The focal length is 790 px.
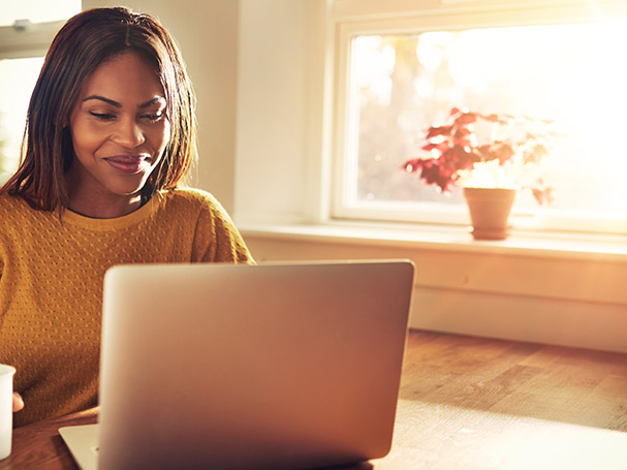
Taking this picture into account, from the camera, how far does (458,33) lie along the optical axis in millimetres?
2161

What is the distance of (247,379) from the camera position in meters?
0.72

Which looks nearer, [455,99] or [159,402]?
[159,402]

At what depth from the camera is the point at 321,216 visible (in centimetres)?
232

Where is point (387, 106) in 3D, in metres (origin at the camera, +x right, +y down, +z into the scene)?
(0.21, -0.37, 2.27)

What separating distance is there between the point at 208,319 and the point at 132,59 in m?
0.63

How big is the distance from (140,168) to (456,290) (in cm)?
90

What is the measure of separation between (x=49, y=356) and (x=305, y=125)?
1283 mm

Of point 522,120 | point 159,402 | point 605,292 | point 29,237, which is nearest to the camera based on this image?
point 159,402

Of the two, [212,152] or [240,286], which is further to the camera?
[212,152]

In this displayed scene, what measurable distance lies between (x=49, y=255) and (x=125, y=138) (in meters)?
0.22

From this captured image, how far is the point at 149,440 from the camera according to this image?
697mm

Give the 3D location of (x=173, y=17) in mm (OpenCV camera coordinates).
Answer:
(-396, -614, 2232)

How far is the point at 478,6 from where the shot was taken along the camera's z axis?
2.08 meters

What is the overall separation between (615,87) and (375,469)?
4.88ft

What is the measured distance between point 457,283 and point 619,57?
720 mm

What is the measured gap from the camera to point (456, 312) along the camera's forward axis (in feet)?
6.05

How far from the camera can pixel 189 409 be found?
27.7 inches

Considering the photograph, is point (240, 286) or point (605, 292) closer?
point (240, 286)

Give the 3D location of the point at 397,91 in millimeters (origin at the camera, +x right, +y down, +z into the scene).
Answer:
(237, -407, 2249)

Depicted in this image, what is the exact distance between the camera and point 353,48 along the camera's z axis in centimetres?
231

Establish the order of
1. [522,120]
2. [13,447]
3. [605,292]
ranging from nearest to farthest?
[13,447]
[605,292]
[522,120]

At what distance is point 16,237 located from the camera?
1.20m
